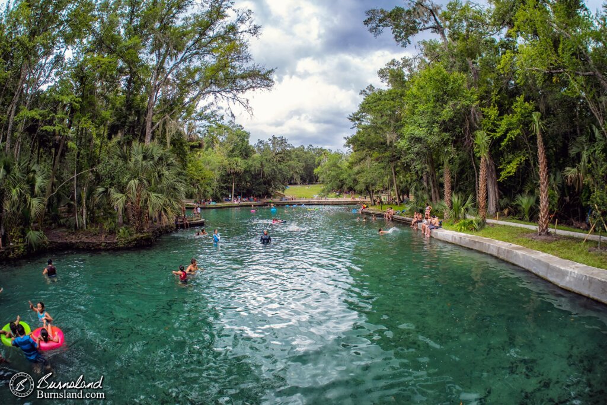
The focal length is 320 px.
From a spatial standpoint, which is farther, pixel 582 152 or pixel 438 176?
pixel 438 176

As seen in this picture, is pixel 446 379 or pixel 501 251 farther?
pixel 501 251

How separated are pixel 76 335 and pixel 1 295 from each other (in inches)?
214

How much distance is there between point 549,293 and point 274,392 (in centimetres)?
982

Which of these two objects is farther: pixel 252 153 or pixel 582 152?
pixel 252 153

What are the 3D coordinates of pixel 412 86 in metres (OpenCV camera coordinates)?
(9.96, -10.59, 29.34)

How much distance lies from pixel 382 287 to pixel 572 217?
16.7 metres

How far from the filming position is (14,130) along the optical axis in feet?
59.6

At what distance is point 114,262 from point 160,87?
16.1m

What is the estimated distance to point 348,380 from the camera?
238 inches

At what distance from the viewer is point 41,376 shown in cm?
647

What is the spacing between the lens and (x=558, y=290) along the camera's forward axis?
1070 centimetres

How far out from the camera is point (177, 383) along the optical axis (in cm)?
607

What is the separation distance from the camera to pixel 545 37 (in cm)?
1459

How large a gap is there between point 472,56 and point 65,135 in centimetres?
2911

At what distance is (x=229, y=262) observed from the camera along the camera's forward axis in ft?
52.7

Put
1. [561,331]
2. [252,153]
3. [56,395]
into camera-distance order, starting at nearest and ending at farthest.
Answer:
[56,395] < [561,331] < [252,153]

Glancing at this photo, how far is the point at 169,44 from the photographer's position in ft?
78.0

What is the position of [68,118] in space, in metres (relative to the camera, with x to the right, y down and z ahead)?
(-14.16, -5.03, 19.30)

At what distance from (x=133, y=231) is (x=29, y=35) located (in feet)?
38.2

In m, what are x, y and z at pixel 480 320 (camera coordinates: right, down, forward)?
(4.73, 3.15, 8.56)

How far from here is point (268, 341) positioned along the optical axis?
25.2 feet

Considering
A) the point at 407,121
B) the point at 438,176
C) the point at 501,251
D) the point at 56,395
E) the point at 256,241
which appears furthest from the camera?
the point at 438,176
